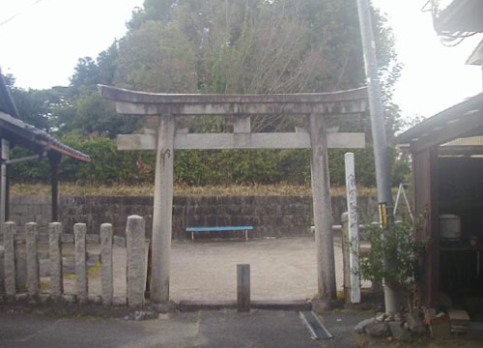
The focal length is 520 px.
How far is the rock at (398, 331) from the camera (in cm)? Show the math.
Edge pixels: (390, 332), (410, 332)
Actual span ~ 24.2 cm
Span in the image = 410 - 390 = 20 px
Distance from the camera = focal length * actual span / span in the image = 520 * 24.2 / 20 = 629.2 cm
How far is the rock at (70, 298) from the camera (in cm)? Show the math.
Edge pixels: (62, 298), (76, 298)
Actual span ~ 22.3 cm
Span in the image = 76 - 62 = 14 px
Distance from the camera = focal length * actual span / span in the image = 520 * 22.3 / 14 = 828.3 cm
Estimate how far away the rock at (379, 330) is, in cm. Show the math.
Edge pixels: (365, 330), (390, 330)
Actual span ~ 30.7 cm
Span in the image = 390 - 365 = 25 px
Distance from the camera = focal length * actual span / span in the image = 520 * 30.7 / 25 = 638.6 cm
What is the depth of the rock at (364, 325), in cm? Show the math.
Edge pixels: (356, 332), (373, 317)
Actual span ~ 28.5 cm
Span in the image = sqrt((373 - 356)**2 + (332 - 317)**2) = 23 px
Distance from the camera = focal length * actual span / span in the image = 520 * 28.5 / 23 = 644.3 cm
